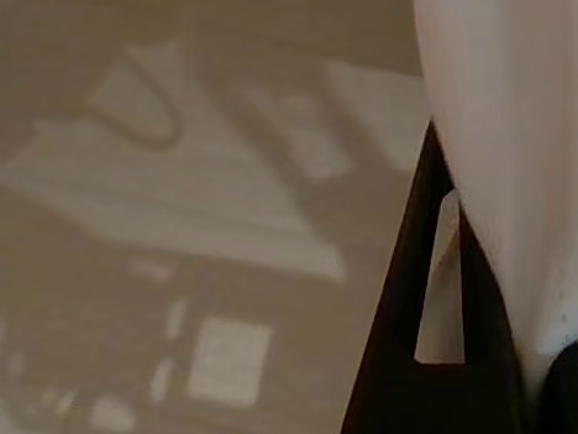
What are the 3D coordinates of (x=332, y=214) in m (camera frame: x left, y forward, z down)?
(-0.047, 0.806, -0.003)

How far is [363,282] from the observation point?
2.603 ft

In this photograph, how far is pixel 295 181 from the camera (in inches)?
32.16

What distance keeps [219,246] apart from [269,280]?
2.39 inches

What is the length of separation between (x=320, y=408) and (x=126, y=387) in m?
0.187

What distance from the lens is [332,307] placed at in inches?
31.31

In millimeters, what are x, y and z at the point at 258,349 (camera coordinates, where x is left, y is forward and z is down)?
(25, 803, 127)

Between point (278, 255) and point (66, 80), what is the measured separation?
28.8 centimetres

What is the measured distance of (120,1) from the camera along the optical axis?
0.874 m

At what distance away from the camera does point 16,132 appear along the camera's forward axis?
87.2 cm

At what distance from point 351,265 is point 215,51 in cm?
26.4

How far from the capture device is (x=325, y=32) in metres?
0.834

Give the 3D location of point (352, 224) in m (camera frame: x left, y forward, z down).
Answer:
(-0.066, 0.802, 0.007)

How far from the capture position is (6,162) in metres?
0.868

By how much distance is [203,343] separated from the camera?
0.812 metres

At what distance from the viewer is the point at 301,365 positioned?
79.4 cm

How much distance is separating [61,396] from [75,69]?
326 mm

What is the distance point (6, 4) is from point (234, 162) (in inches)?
11.87
